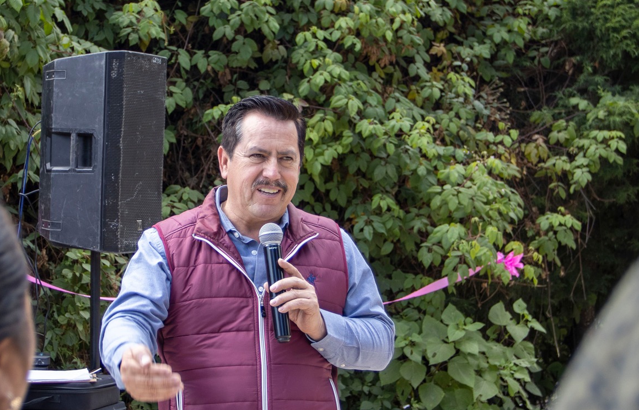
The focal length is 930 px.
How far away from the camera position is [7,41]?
466 cm

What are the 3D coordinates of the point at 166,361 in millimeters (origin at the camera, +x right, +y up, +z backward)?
(-427, -436, -2555)

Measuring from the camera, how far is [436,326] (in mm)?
5862

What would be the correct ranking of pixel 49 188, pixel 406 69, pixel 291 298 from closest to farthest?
pixel 291 298 → pixel 49 188 → pixel 406 69

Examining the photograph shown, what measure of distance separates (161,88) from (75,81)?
0.34 m

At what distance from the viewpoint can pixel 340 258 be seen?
2.70 meters

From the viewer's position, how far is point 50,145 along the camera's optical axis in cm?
382

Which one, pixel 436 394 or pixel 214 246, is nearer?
pixel 214 246

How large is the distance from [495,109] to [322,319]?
15.2ft

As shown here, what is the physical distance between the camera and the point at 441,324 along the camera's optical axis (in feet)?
19.3

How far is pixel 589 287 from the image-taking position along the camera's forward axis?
700 cm

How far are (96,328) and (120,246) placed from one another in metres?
0.34

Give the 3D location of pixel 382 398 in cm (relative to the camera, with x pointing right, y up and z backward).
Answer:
(41, -125, -592)

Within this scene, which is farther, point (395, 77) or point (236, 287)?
point (395, 77)

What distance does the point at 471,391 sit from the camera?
18.8ft

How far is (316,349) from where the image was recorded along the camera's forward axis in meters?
2.53

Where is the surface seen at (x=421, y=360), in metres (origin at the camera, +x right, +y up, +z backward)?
(0.64, -0.98, -5.79)

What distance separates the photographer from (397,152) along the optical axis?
231 inches

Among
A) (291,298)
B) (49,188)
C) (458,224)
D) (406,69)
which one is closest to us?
(291,298)

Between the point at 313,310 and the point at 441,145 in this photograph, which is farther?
the point at 441,145

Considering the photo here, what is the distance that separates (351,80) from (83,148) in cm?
259

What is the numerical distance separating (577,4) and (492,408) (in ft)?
9.99

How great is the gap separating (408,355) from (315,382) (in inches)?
127
